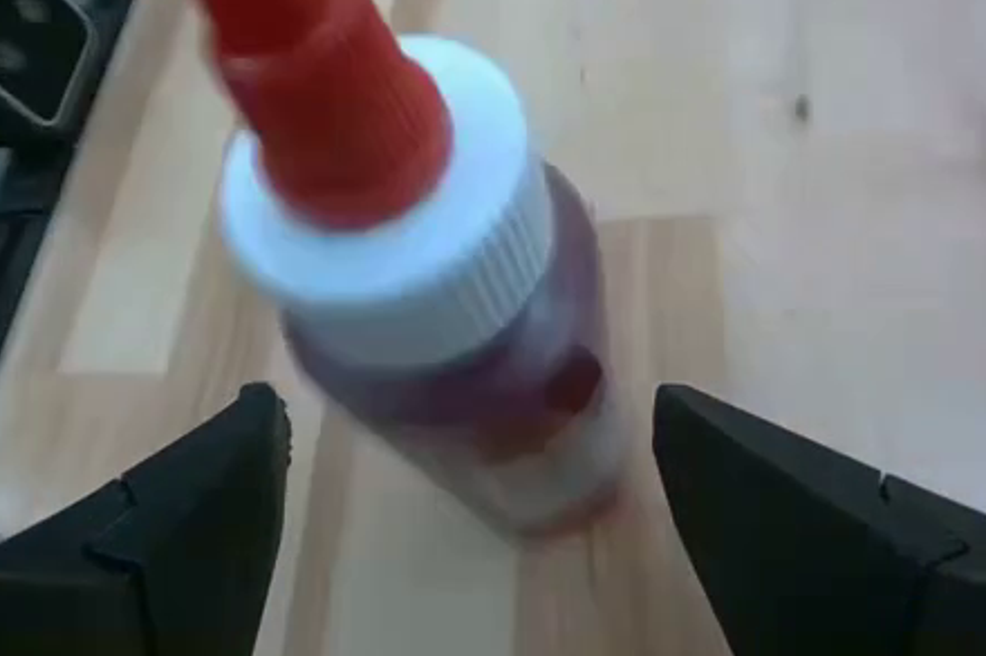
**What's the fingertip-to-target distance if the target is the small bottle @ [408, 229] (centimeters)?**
Distance is 5.5 centimeters.

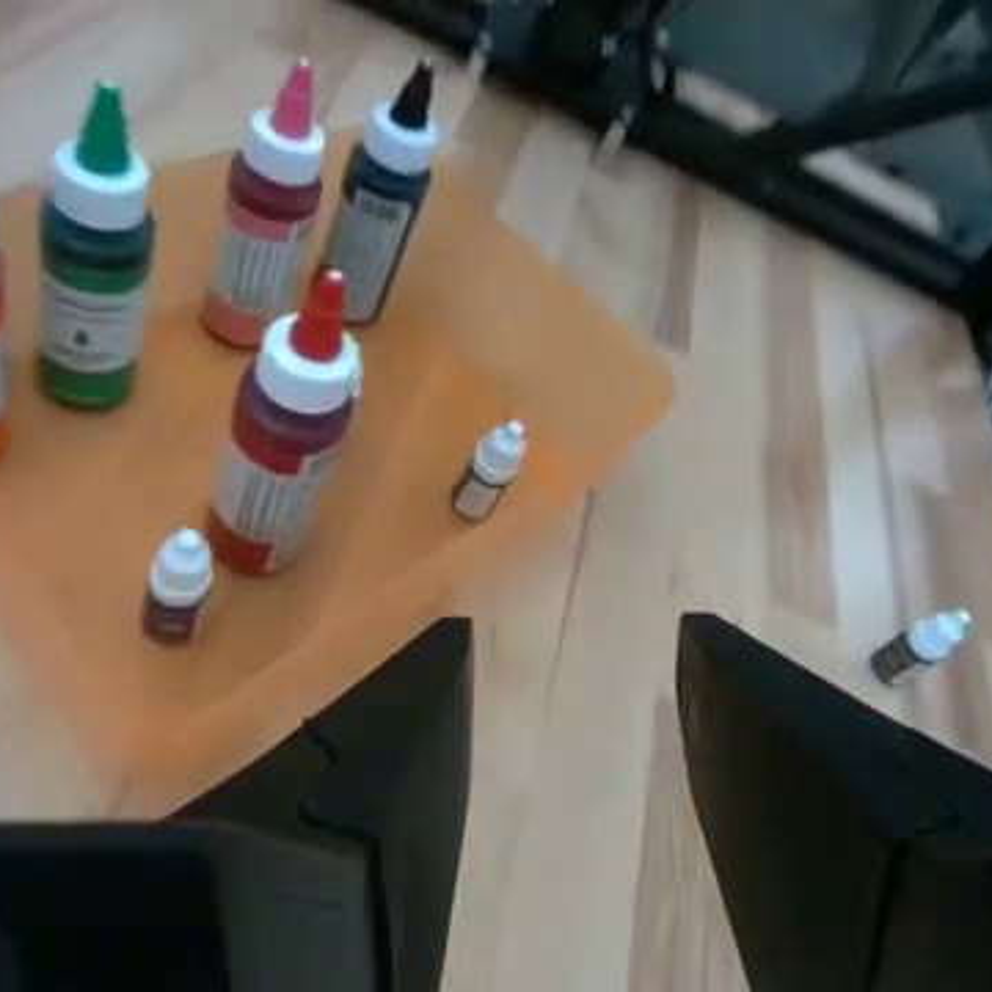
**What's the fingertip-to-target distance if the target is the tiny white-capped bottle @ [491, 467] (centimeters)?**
Distance is 24.2 centimeters.

